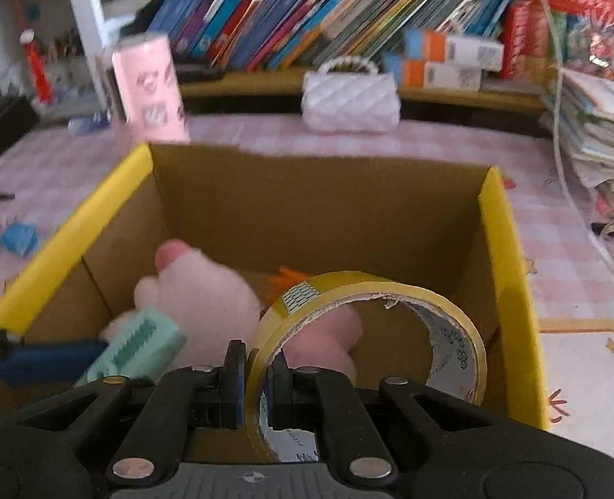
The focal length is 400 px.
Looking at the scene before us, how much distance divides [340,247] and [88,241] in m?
0.167

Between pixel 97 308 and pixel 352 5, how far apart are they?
533 mm

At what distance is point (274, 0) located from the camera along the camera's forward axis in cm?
52.3

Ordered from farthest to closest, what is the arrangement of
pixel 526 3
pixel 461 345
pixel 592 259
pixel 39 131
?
pixel 39 131, pixel 526 3, pixel 592 259, pixel 461 345

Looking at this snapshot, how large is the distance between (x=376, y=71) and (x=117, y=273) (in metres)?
0.448

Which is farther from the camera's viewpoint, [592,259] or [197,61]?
[197,61]

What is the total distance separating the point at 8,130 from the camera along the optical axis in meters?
0.572

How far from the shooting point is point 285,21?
1.789ft

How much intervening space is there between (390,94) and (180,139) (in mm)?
264

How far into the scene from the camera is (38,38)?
2.235 feet

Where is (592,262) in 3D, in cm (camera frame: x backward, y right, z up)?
(-32.3, 28.2, -1.2)

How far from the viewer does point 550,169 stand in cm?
44.6

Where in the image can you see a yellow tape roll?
(367,328)

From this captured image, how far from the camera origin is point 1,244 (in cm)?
36.4

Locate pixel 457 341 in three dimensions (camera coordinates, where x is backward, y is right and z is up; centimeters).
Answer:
(-12.7, 5.1, -3.0)

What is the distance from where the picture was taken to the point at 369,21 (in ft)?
1.735

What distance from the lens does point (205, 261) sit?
22.1 centimetres

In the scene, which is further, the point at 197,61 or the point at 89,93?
the point at 89,93
